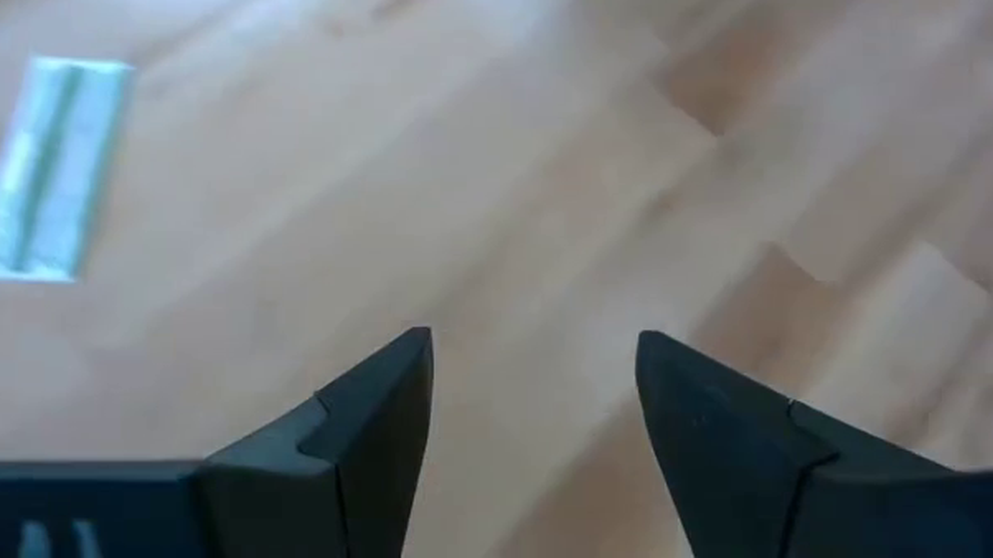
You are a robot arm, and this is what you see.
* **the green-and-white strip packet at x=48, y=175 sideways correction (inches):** 7 left
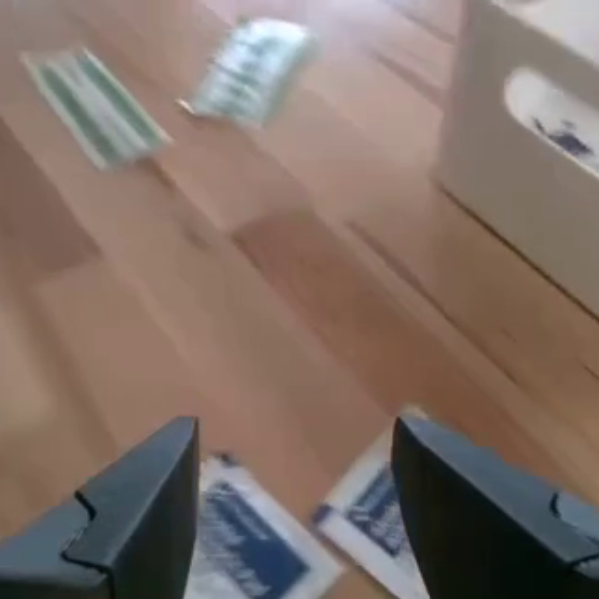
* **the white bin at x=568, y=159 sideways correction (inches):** 4 right
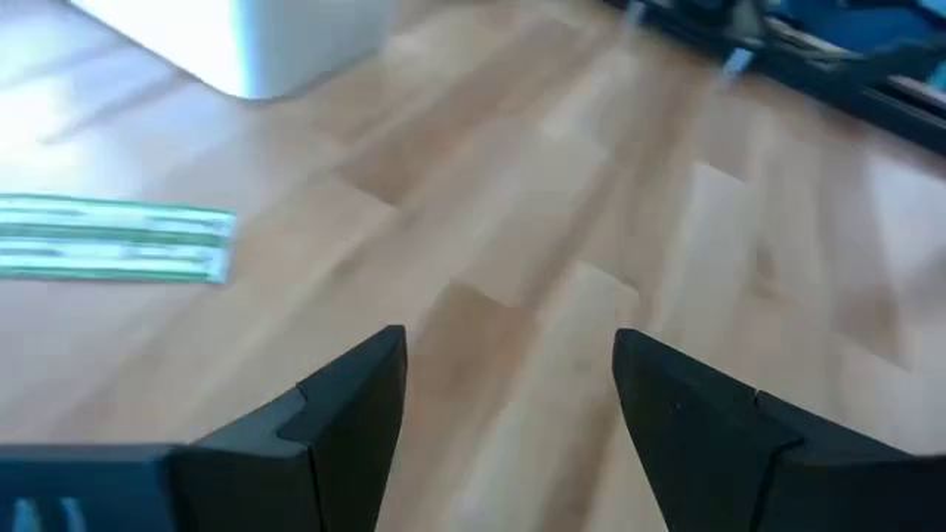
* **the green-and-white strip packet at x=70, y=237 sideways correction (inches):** 6 left
